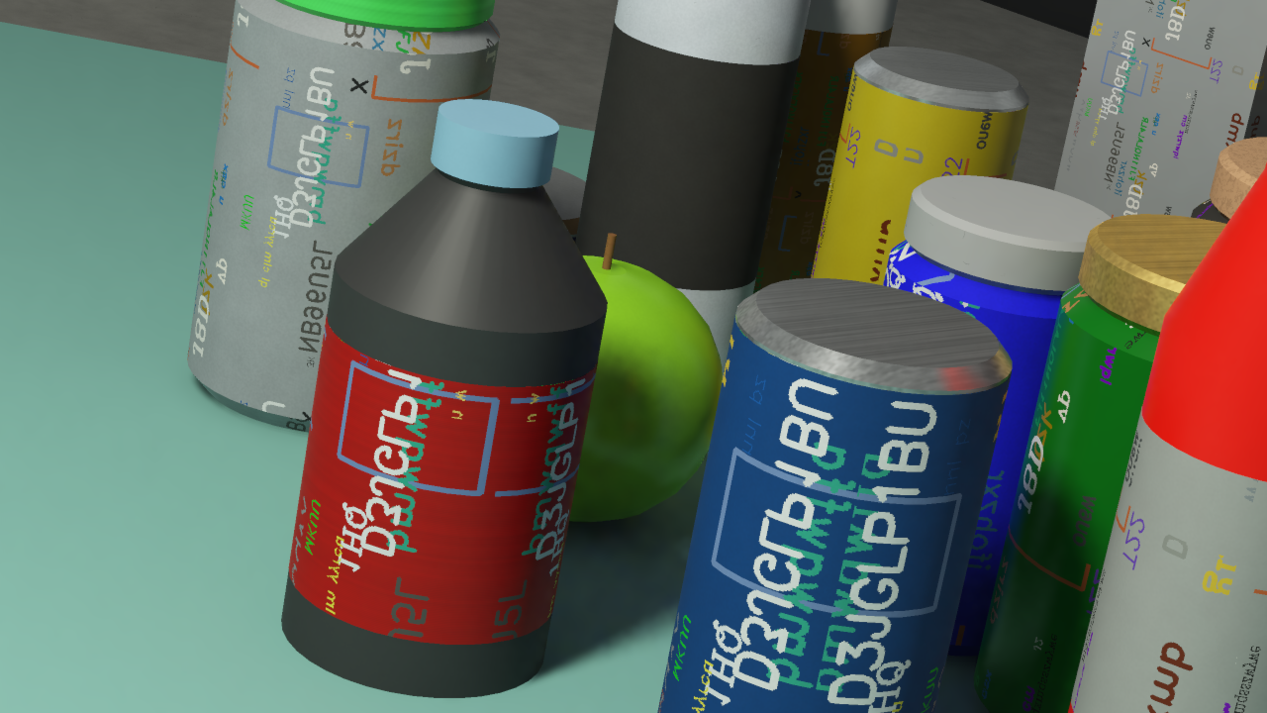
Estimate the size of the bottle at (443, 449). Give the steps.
Actual span: about 14.9 cm
Endpoints: (403, 693), (501, 102)
Span in the image = sqrt((501 - 403)^2 + (693 - 102)^2) = 599 px
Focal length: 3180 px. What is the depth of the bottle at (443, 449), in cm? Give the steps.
Depth = focal length * actual span / span in the image = 3180 * 14.9 / 599 = 79.1 cm
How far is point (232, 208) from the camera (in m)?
0.934
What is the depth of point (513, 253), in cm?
77.1
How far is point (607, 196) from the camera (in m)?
1.011
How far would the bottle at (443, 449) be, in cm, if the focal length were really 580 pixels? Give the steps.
Depth = focal length * actual span / span in the image = 580 * 14.9 / 599 = 14.4 cm
